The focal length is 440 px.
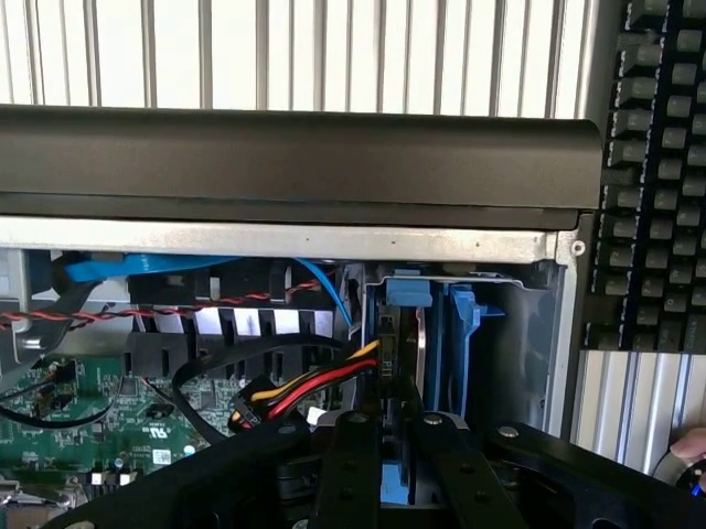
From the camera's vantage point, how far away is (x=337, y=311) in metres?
0.219

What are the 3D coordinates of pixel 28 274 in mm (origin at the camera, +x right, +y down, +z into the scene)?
(-118, 2, 157)

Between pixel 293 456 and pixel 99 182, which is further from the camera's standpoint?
pixel 99 182

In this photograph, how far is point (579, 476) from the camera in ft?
0.276

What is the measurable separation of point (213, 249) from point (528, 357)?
13.7 centimetres

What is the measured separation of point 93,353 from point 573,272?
12.75 inches

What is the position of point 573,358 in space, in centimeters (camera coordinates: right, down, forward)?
(7.9, 3.2, 15.5)

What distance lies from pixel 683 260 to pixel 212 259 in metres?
0.296

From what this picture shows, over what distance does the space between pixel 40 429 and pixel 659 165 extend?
18.48 inches

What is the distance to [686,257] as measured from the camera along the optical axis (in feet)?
0.925

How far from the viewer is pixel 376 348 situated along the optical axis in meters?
0.164

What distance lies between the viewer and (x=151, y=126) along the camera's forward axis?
0.463 feet

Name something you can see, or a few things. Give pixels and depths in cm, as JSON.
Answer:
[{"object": "disk", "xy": [404, 363], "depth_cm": 17.0}]

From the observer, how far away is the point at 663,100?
26.8 cm

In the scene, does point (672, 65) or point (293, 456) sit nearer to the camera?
point (293, 456)

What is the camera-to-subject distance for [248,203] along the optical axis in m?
0.143

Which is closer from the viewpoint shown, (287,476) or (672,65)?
(287,476)

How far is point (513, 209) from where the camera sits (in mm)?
142
